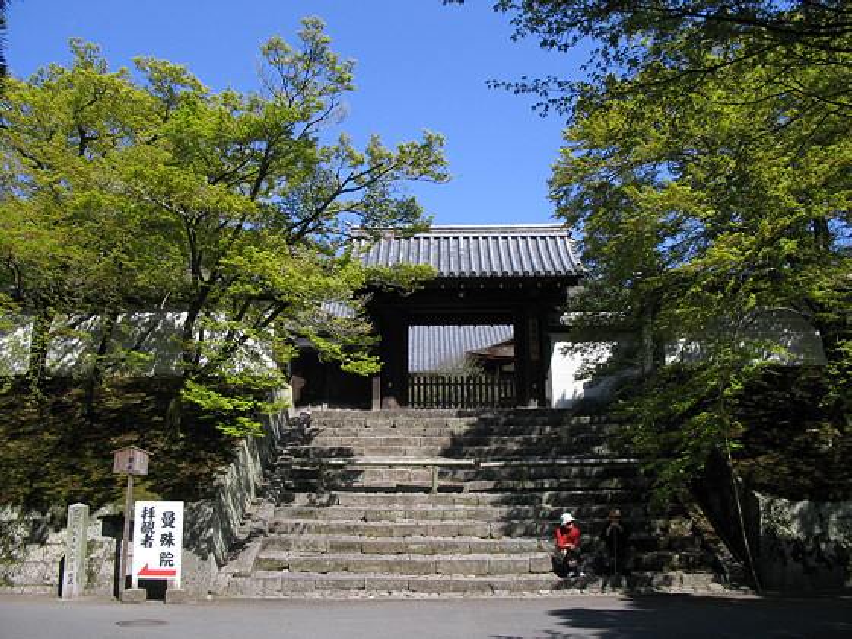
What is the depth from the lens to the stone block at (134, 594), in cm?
853.1
